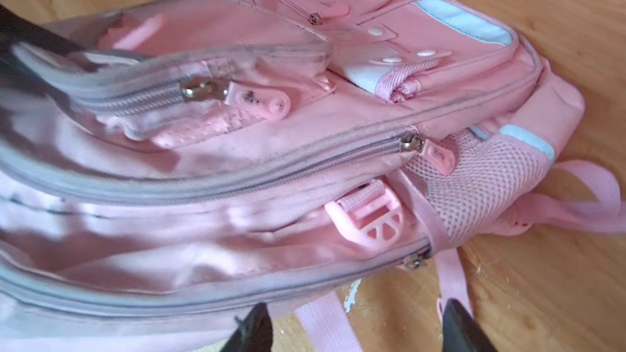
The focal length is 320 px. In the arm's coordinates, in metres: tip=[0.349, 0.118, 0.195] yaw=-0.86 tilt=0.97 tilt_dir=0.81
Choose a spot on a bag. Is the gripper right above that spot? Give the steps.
Bag: pixel (283, 128)
Where the gripper would land: (382, 316)
Gap right in the image ~ -0.036 m
Gap up in the image ~ 0.075 m
Image right, in the arm's axes = (cos(yaw), sin(yaw)) = (cos(-0.86), sin(-0.86)) = (0.652, -0.758)
Image up, in the arm's axes = (-sin(yaw), cos(yaw)) = (0.758, 0.652)
Move = gap right * image right + gap up * image up = -0.036 * (0.652, -0.758) + 0.075 * (0.758, 0.652) = (0.033, 0.076) m
New position = tip + move = (0.349, 0.118) + (0.033, 0.076) = (0.382, 0.194) m
Distance to move = sqrt(0.033**2 + 0.076**2) = 0.083 m
Lined up (within 0.02 m)? 0.083 >= 0.02, so no
